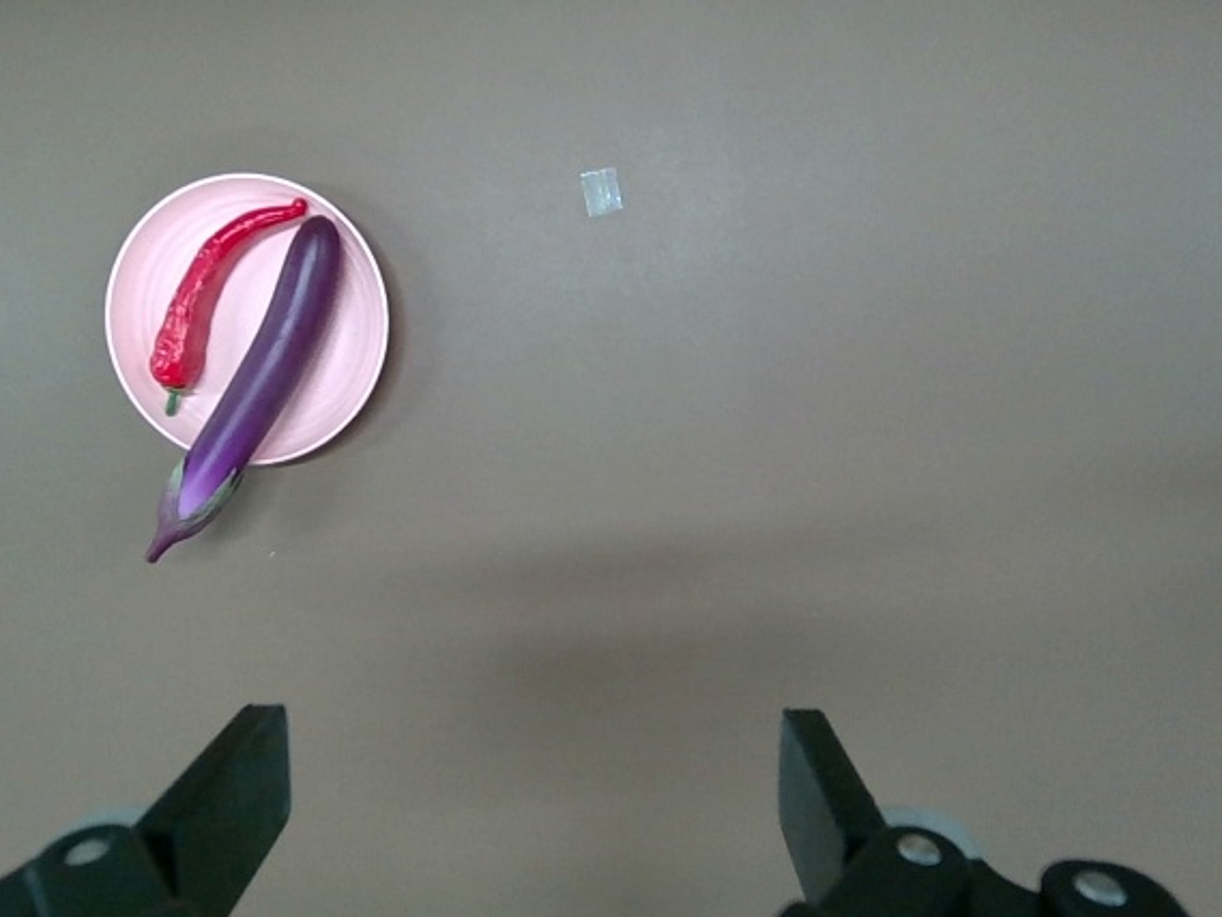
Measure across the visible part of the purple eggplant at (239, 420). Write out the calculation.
True size: about 23.3 cm
Edge pixels: (177, 542), (337, 230)
Apparent size = sqrt((337 - 177)^2 + (542 - 230)^2) = 351 px
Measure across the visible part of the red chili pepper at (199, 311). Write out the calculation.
True size: about 14.3 cm
Edge pixels: (156, 378), (269, 206)
Apparent size = sqrt((269 - 156)^2 + (378 - 206)^2) = 206 px
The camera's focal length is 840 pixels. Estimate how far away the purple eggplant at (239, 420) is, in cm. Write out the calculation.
Depth = focal length * true size / apparent size = 840 * 23.3 / 351 = 55.8 cm
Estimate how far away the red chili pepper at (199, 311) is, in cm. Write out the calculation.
Depth = focal length * true size / apparent size = 840 * 14.3 / 206 = 58.3 cm
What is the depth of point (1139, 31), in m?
0.54
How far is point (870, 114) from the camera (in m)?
0.56
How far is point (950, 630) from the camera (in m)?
0.58
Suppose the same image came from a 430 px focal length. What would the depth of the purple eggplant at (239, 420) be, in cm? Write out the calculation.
Depth = focal length * true size / apparent size = 430 * 23.3 / 351 = 28.5 cm
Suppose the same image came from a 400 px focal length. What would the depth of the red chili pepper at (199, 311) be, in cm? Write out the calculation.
Depth = focal length * true size / apparent size = 400 * 14.3 / 206 = 27.8 cm
